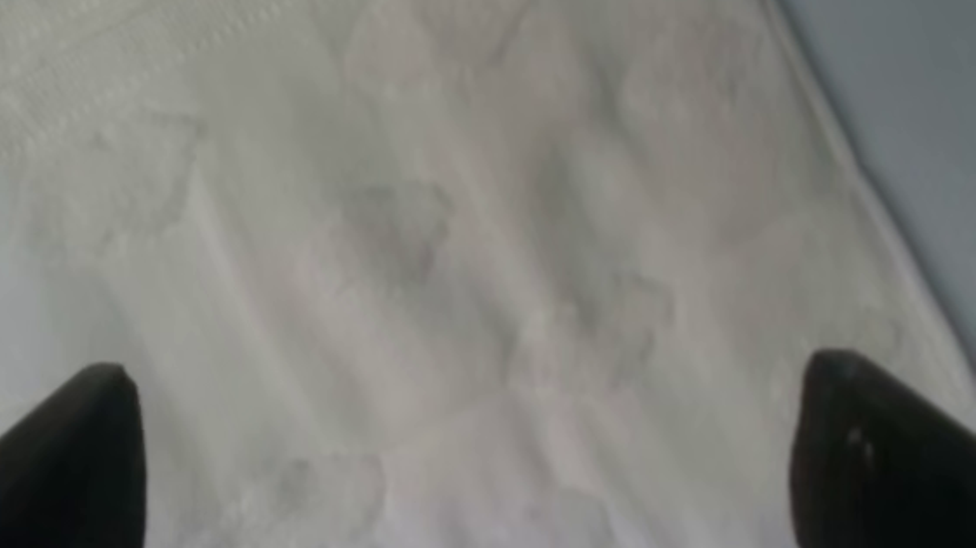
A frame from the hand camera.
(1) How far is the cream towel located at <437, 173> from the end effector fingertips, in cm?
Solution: 12.1 cm.
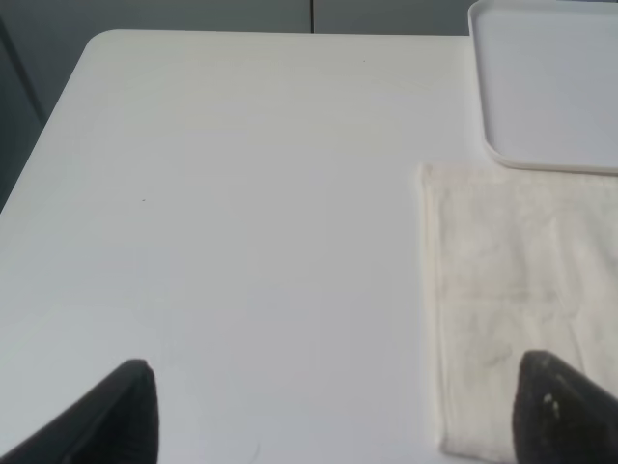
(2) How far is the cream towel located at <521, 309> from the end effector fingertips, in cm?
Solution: 33.4 cm.
